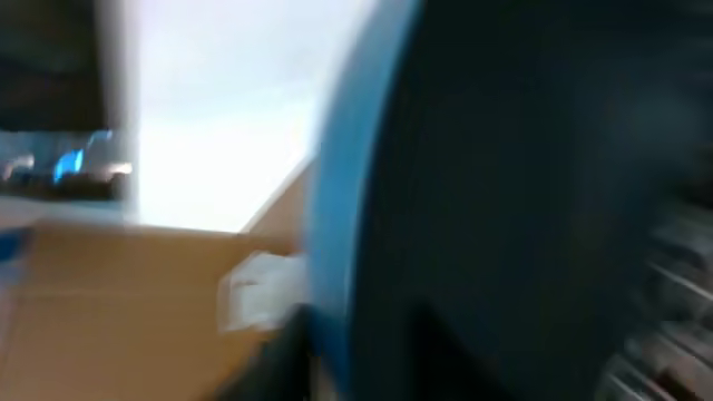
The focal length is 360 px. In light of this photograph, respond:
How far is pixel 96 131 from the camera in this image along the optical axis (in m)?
0.812

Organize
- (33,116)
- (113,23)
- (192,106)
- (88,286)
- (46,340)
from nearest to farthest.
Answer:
1. (113,23)
2. (192,106)
3. (33,116)
4. (46,340)
5. (88,286)

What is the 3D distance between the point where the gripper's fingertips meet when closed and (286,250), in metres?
0.806

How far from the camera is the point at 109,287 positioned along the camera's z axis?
3.570ft

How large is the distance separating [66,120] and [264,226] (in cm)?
52.8

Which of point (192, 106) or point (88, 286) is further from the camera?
point (88, 286)

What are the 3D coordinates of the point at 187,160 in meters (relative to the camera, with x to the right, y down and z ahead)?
(-0.370, -0.085, 0.805)

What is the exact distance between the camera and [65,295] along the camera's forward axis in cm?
103.0

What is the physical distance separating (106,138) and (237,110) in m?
0.393

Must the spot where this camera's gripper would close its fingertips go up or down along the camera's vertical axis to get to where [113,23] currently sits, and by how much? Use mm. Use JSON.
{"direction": "up", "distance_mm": 275}

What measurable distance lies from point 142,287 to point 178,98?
0.789m

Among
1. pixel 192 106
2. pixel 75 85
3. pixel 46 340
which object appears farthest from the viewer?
pixel 46 340

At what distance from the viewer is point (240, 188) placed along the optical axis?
96.7cm

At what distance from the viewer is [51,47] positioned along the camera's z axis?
607 mm

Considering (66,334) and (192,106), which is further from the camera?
(66,334)

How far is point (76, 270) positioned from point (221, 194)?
518 mm

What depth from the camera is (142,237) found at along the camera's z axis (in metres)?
1.181

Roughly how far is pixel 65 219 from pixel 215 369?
2.144 feet

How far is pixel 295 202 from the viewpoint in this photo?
0.856 meters

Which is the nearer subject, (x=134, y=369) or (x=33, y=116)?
(x=33, y=116)

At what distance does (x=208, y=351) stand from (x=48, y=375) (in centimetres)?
40.1

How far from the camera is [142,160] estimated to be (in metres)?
0.796

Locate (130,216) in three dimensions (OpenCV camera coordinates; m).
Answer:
(-0.718, 0.057, 1.160)

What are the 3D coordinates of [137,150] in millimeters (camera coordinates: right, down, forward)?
(-454, -101, 755)

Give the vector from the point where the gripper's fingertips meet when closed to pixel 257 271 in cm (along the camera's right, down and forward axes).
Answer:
(-18.3, 10.4, 60.0)

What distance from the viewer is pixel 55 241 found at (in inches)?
41.97
